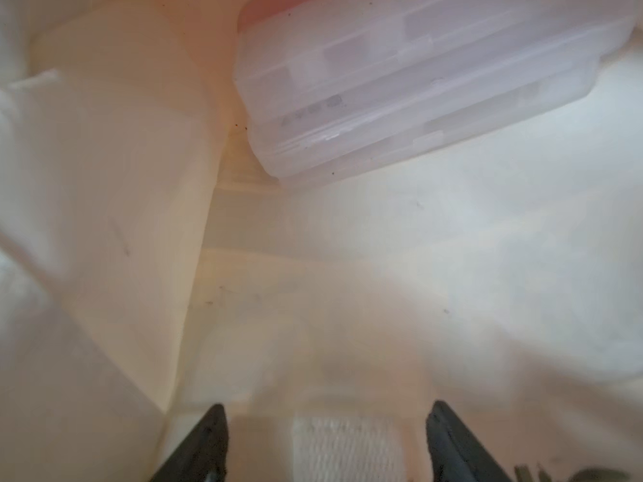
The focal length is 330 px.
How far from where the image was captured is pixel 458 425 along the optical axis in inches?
3.29

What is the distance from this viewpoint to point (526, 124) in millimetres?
182

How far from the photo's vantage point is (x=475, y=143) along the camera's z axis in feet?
0.624

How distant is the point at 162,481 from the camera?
6.9 cm

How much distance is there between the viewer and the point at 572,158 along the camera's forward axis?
0.163 m

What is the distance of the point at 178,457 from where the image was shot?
7.5cm

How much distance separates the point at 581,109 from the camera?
0.562ft

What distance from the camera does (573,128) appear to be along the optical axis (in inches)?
6.67

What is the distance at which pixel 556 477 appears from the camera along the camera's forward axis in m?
0.131
